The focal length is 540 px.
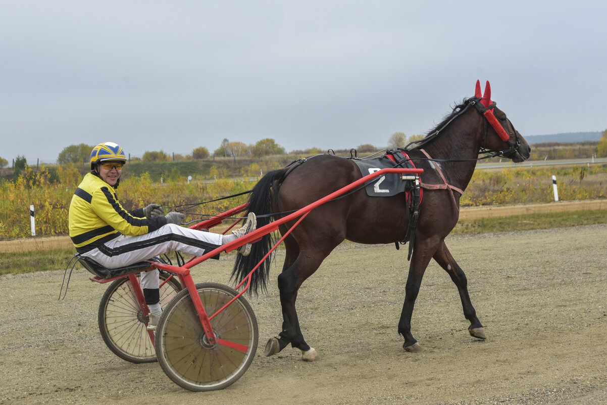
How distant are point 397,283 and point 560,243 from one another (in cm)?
455

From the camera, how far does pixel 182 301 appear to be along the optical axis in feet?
14.0

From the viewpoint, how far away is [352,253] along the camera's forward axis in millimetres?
10484

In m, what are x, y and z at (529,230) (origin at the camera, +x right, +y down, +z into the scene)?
(5.15, 0.64, 12.38)

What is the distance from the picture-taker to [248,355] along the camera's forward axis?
4453 millimetres

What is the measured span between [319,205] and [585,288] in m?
4.41

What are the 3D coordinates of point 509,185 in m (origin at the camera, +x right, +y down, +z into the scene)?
(7.10, -0.59, 18.73)

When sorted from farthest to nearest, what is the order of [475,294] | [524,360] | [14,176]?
[14,176], [475,294], [524,360]

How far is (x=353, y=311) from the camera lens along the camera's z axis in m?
6.54

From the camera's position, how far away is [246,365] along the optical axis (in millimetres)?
4434

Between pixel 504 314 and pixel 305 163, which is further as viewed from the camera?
pixel 504 314

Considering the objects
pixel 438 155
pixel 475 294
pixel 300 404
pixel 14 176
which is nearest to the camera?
pixel 300 404

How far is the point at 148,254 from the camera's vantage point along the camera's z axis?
171 inches

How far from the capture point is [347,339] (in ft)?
18.2

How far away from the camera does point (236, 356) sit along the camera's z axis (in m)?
4.43

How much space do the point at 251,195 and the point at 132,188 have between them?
1156 cm

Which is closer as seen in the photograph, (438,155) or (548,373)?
(548,373)

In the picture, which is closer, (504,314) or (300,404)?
(300,404)

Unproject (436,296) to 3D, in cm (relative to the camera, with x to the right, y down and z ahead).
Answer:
(175, 123, 714)

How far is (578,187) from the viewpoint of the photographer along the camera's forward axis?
1772cm

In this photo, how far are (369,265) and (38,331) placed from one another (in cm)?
517

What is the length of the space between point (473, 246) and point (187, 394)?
759 cm

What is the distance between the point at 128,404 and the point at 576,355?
3.76 meters
